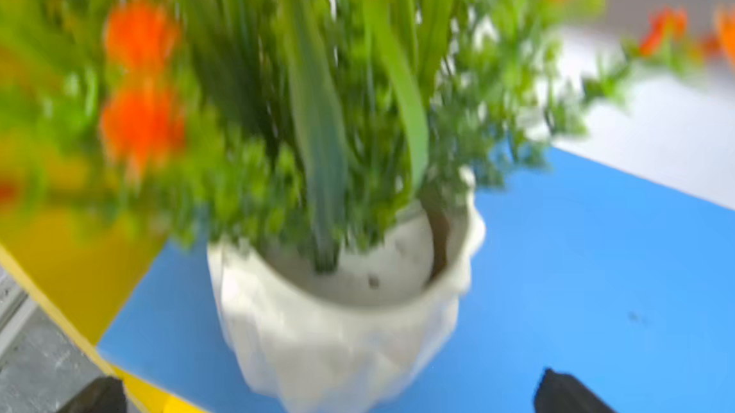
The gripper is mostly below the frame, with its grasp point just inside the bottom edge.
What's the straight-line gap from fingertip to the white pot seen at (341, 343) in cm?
2.3
